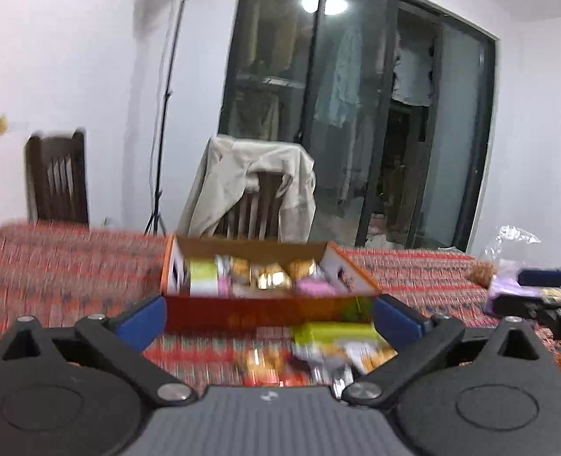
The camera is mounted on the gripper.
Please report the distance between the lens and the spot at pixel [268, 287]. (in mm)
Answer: 586 mm, roughly.
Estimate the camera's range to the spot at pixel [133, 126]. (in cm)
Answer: Depth: 180.2 cm.
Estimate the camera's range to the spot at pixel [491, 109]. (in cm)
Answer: Depth: 236.6 cm.
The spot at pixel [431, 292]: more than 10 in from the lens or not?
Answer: yes
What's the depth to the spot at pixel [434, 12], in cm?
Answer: The spot at pixel [434, 12] sits about 205.9 cm away.
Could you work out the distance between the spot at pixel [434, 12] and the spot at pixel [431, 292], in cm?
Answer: I'd say 256.9 cm.
